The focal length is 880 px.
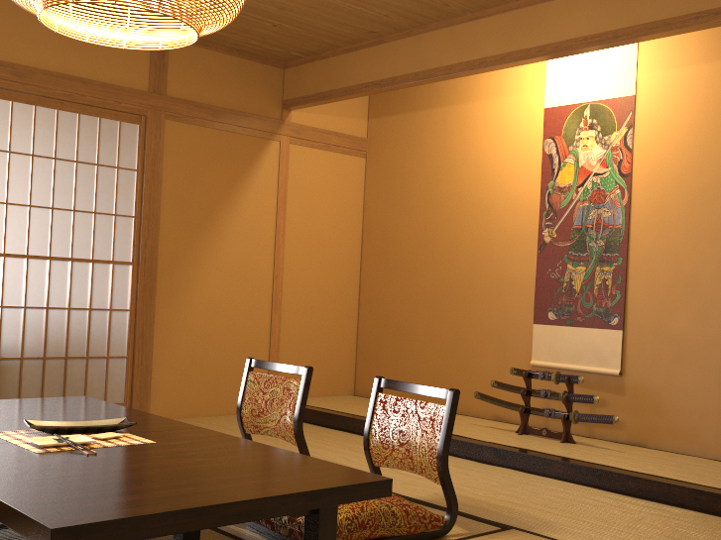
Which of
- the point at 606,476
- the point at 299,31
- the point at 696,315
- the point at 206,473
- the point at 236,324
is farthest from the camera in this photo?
the point at 236,324

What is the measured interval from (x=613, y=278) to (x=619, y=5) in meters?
1.61

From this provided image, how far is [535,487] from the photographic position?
4.14m

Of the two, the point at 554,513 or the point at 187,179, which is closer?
the point at 554,513

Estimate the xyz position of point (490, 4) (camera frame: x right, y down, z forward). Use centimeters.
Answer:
(71, -146, 484)

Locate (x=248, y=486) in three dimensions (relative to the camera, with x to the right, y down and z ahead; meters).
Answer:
(-0.30, 0.57, 2.31)

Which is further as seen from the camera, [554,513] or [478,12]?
[478,12]

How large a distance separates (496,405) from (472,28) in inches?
94.5

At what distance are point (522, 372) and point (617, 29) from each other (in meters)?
2.04

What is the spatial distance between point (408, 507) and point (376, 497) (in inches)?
27.4

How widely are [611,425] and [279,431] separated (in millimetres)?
2146

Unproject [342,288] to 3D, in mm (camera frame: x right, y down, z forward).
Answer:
(-136, 144, 6704)

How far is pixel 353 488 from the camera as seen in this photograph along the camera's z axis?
239cm

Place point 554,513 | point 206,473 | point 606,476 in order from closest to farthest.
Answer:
point 206,473, point 554,513, point 606,476

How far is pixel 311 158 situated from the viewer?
21.3 ft

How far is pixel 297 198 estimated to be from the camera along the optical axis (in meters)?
6.40

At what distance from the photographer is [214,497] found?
7.10 feet

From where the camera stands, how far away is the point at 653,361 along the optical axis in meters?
4.94

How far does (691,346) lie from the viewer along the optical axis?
4781 millimetres

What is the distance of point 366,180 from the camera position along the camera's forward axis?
22.4 ft

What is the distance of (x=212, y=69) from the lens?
5912 mm

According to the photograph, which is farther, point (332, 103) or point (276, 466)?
point (332, 103)

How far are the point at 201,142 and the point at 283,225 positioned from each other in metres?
0.85
